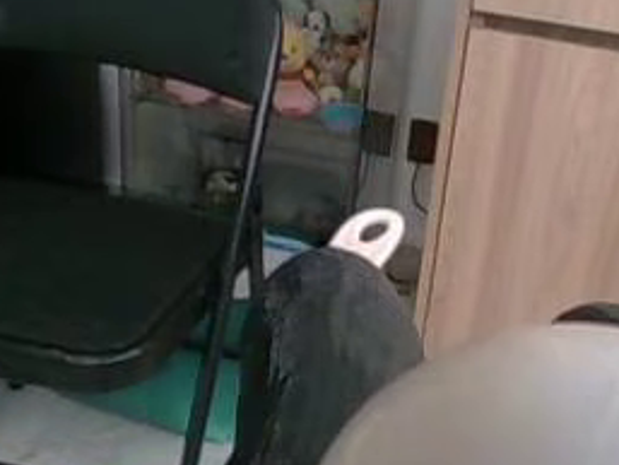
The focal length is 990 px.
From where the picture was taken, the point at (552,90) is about 115 centimeters away.
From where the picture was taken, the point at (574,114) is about 115 centimeters away.
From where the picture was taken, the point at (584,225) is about 121 centimeters away.
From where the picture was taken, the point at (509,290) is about 126 centimeters away.
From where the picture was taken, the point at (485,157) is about 120 centimeters away.
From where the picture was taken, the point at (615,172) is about 117 centimeters away.
